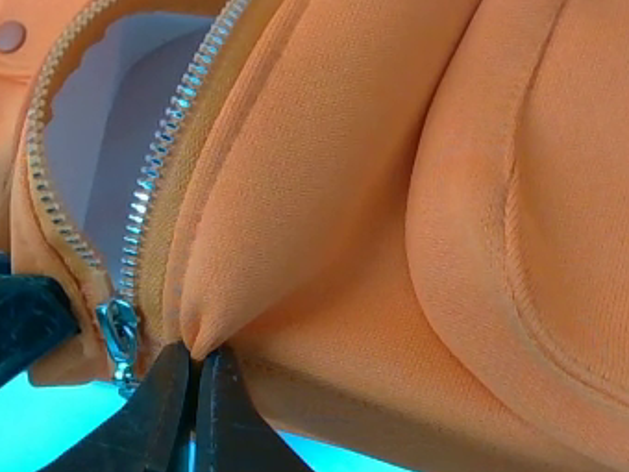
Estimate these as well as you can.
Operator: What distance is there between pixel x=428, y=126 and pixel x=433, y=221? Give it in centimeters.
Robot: 2.3 cm
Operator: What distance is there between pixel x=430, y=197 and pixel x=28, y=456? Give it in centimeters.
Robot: 24.1 cm
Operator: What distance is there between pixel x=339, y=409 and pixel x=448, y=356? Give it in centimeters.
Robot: 2.6 cm
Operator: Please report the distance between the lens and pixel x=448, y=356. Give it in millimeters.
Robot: 157 mm
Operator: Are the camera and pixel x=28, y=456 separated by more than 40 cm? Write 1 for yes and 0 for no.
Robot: 0
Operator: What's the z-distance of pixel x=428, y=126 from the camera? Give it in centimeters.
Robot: 16.6 cm
